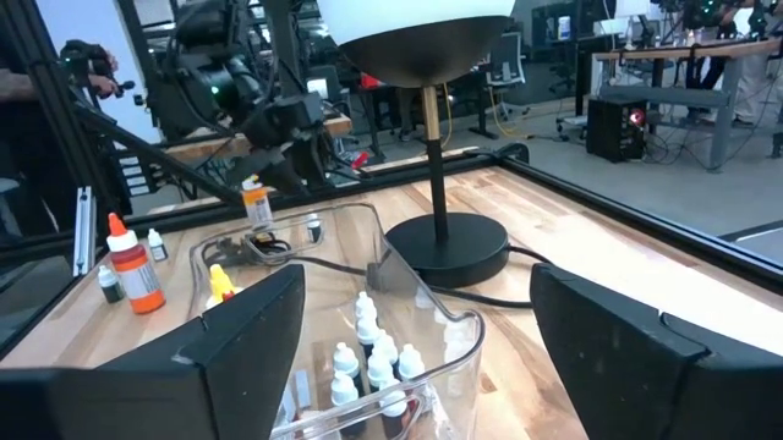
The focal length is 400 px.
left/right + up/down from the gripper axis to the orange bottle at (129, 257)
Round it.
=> 30 centimetres to the left, 14 centimetres down
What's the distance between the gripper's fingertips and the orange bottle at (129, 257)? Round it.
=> 45 centimetres
